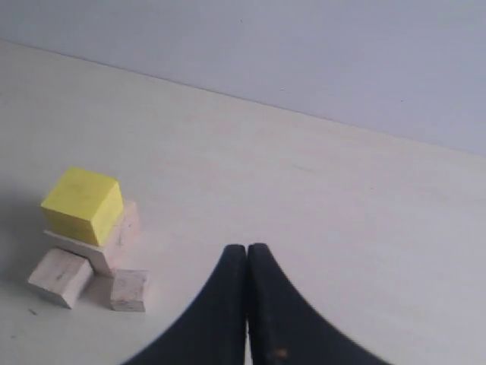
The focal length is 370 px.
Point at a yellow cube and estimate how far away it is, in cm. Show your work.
Location: (83, 207)
Opposite edges: (49, 194), (118, 216)
Size in pixels = sqrt((118 - 49)**2 + (216 - 194)**2) = 72 px
Real size ~ 8.4 cm
Depth = focal length * real size / size in pixels = 370 * 8.4 / 72 = 43.2 cm
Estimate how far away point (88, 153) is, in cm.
63.2
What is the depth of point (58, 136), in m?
0.651
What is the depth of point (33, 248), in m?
0.519
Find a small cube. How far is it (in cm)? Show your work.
Location: (129, 292)
Opposite edges: (127, 311), (130, 269)
Size in pixels = sqrt((130 - 127)**2 + (311 - 269)**2) = 42 px
Real size ~ 5.1 cm
Depth = focal length * real size / size in pixels = 370 * 5.1 / 42 = 44.9 cm
